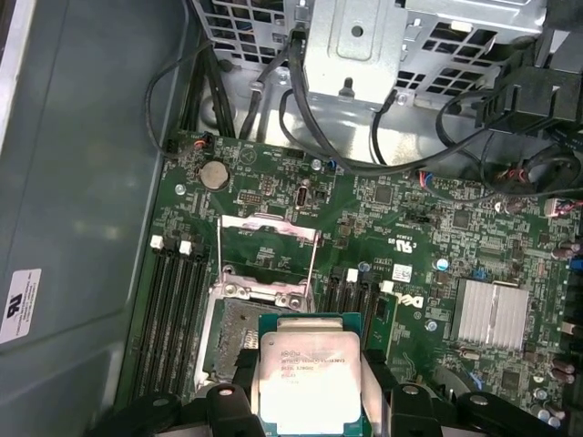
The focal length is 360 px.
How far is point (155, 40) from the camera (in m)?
0.22
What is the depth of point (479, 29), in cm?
19.3
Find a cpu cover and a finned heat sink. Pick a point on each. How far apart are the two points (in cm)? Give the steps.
Cpu cover: at (271, 244), depth ≈ 26.1 cm
Finned heat sink: at (492, 314), depth ≈ 24.5 cm
Gap across the image ≈ 15.9 cm
Depth gap = 26.1 - 24.5 = 1.6 cm
Straight-line distance = √(gap across the image² + depth gap²) = √(15.9² + 1.6²) = 16.0 cm
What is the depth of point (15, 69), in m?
0.12
